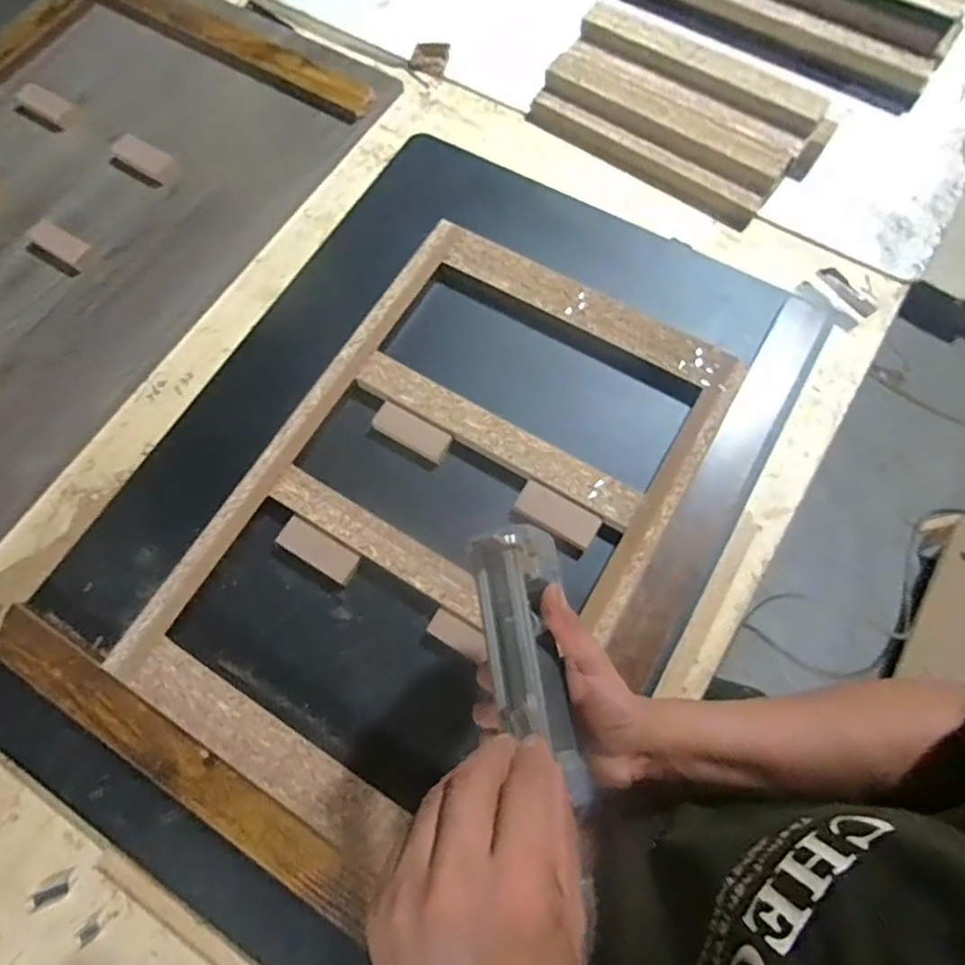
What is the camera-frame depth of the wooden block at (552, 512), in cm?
55.3
